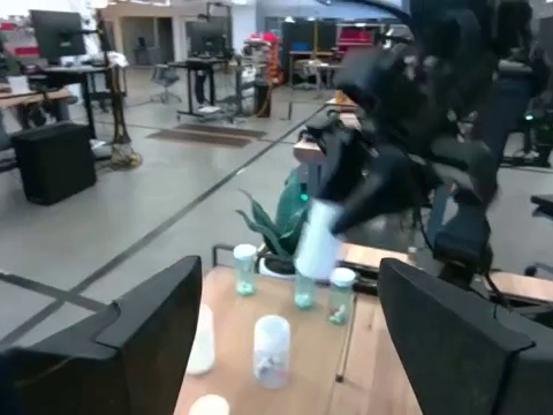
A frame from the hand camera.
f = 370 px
Question: Forward gap along the tool axis between gripper tips and the white cap at pixel 345,276? (in inches) Number only.
Answer: 10.5

Question: What lateral offset separates the white cap at pixel 345,276 from the gripper's fingertips? (in inches)
Answer: right 3.1

Question: For alignment with the white cap at pixel 345,276, how much vertical motion in the tool frame does the gripper need? (in inches)
Answer: down 6.0

